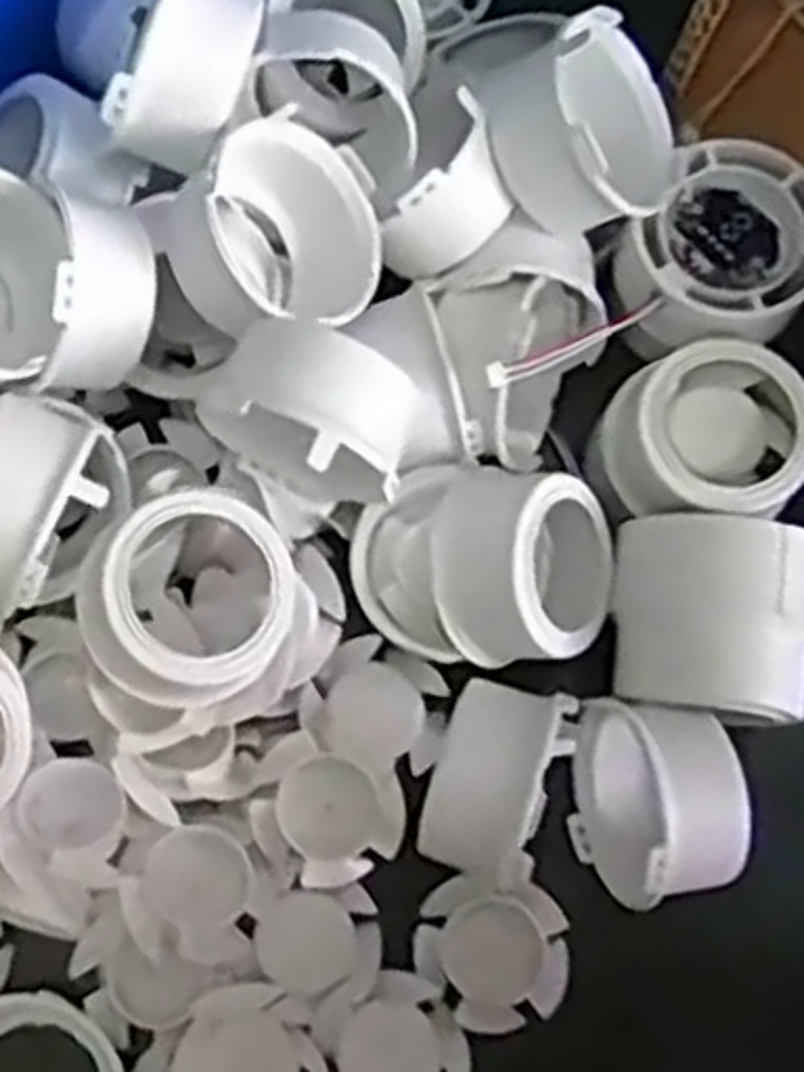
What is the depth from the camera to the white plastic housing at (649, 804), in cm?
34.0
